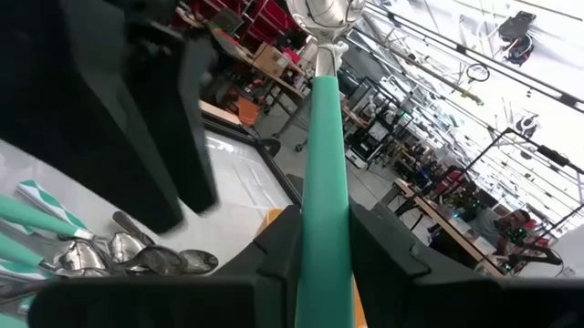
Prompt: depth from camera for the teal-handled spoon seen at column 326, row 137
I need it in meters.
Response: 0.106 meters

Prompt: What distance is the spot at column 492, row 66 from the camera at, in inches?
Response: 155.9 inches

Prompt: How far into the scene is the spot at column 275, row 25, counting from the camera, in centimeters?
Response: 478.3 centimeters

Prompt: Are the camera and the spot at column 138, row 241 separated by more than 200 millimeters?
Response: yep

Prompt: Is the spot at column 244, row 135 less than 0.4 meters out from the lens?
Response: nope

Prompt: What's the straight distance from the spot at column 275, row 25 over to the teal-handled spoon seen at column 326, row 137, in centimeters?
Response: 521.1 centimeters

